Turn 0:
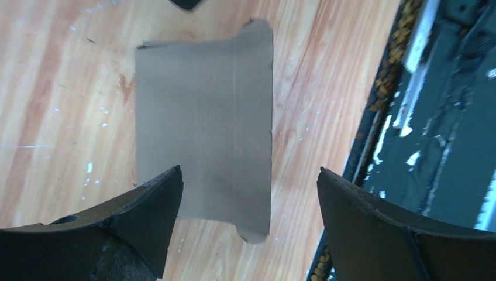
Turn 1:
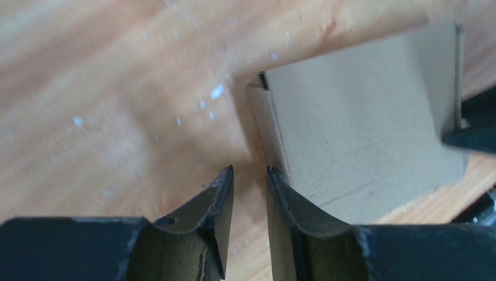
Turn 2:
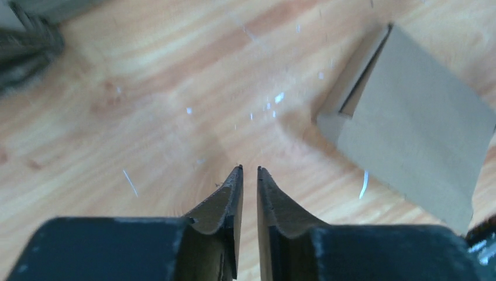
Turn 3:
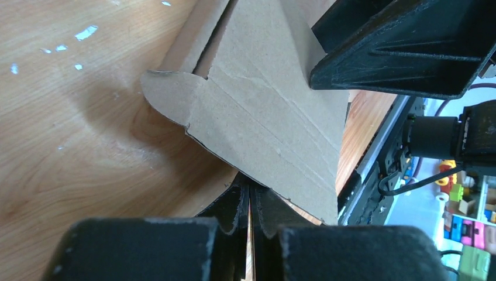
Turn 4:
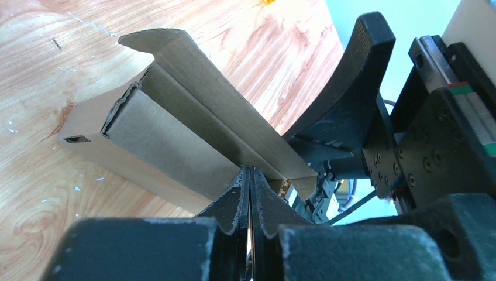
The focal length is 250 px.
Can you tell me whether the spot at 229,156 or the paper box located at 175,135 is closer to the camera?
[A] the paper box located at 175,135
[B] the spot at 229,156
[A]
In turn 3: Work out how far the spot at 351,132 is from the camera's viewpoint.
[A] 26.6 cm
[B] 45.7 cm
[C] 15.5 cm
[A]
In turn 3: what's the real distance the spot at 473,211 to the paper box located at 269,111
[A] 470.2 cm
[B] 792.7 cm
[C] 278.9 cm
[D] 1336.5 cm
[A]
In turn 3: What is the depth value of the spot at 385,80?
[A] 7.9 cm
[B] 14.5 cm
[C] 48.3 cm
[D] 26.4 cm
[B]
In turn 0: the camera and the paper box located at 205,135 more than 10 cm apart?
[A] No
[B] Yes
[B]
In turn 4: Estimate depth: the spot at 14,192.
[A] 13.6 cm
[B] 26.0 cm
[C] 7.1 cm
[A]
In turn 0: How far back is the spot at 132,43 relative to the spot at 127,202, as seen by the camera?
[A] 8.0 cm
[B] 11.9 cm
[B]
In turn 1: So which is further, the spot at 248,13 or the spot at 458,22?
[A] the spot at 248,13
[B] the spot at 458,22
[B]
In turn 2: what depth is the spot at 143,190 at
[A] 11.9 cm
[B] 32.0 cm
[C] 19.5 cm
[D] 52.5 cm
[C]
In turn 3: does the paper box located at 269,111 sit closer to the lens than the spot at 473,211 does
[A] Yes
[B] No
[A]
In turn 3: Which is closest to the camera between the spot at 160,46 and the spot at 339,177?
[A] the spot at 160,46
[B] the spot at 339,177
[A]
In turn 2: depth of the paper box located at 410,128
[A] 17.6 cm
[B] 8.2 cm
[A]
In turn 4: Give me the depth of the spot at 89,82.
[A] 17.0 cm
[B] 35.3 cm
[A]
